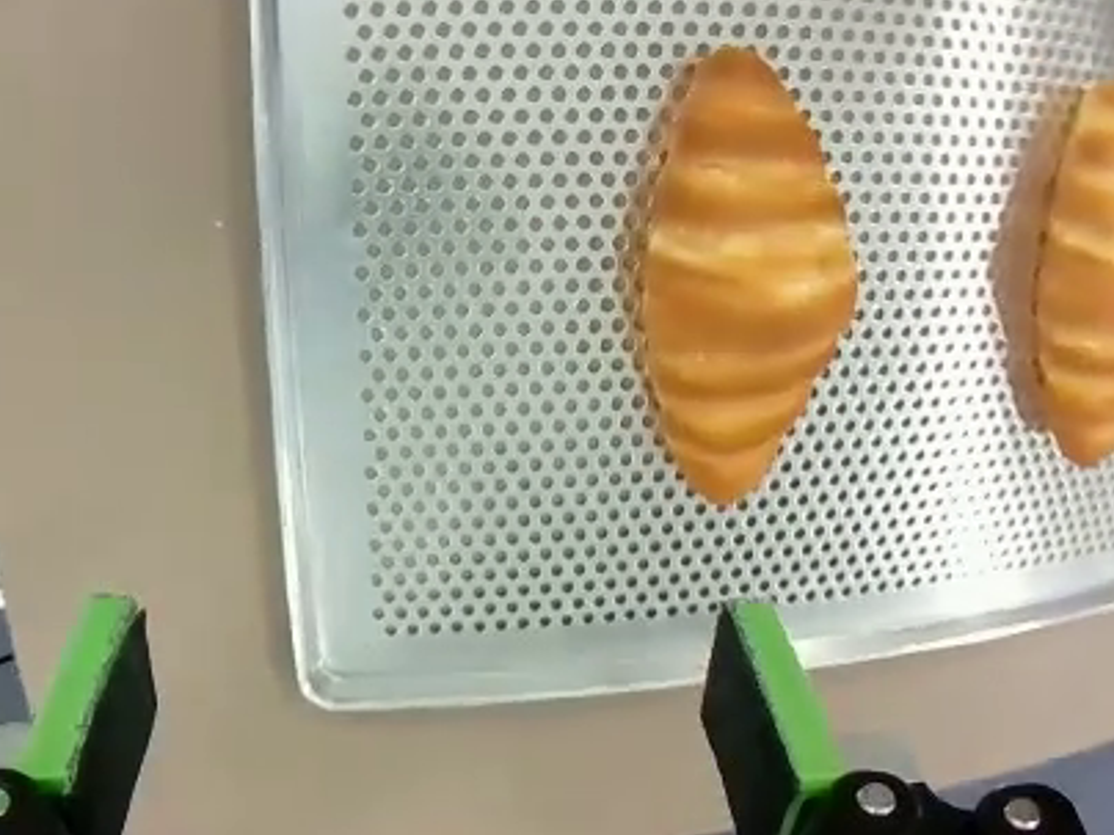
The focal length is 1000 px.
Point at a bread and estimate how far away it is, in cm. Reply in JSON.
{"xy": [745, 254], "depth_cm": 28.1}
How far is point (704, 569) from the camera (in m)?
0.36
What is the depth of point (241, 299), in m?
0.32
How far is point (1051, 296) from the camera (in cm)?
31.7
